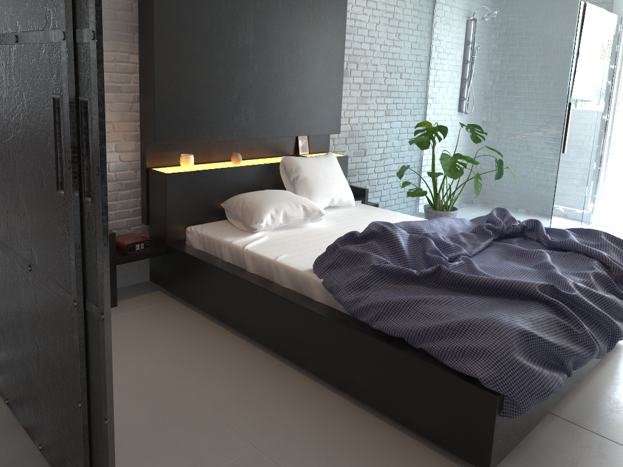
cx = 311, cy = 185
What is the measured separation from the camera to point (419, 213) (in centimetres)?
577

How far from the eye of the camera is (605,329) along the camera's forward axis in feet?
7.30

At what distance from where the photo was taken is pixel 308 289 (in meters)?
2.58

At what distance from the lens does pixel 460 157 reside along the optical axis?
4.34 m

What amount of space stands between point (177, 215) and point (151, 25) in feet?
3.72

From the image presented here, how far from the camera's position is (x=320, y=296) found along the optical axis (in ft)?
8.28

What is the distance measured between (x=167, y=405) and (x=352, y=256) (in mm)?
1018

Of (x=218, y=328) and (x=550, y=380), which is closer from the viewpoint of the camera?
(x=550, y=380)

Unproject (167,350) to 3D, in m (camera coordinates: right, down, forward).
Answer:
(-0.72, 0.82, 2.68)

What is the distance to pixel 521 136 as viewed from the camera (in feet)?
16.1

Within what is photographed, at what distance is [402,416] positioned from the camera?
6.95ft

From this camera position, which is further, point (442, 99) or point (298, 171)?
point (442, 99)

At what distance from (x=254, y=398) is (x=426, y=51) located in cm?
410

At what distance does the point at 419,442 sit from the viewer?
6.80 feet

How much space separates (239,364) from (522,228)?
5.56 feet

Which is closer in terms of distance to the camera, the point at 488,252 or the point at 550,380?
the point at 550,380

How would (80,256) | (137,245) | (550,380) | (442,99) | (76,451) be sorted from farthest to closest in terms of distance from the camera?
(442,99) → (137,245) → (550,380) → (76,451) → (80,256)

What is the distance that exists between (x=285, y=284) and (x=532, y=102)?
324 cm

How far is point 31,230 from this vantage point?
1.74 metres

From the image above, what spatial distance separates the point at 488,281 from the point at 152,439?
145cm

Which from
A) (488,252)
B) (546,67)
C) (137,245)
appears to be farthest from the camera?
(546,67)

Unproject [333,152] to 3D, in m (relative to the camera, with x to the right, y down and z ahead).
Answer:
(0.19, -0.28, 4.68)

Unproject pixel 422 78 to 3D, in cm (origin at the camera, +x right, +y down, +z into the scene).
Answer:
(113, -109, 546)
